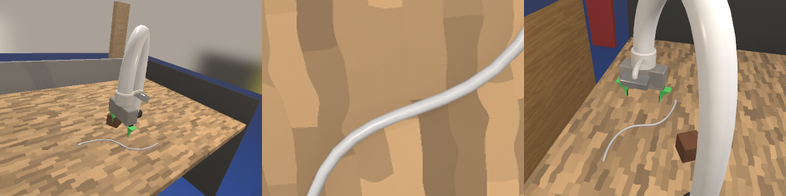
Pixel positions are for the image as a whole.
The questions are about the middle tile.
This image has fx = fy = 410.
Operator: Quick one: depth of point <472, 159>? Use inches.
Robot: The distance between the lens and point <472, 159> is 8.5in.
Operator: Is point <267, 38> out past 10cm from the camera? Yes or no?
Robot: Yes.
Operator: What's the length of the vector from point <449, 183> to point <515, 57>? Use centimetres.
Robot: In the real scene, point <449, 183> and point <515, 57> are separated by 7.6cm, point to point.
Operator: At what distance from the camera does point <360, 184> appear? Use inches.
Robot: Seen from the camera, point <360, 184> lies at a depth of 8.8in.
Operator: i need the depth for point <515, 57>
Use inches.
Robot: The depth of point <515, 57> is 7.7in.
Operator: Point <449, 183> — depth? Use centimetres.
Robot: From the lens, point <449, 183> is about 22.1cm away.
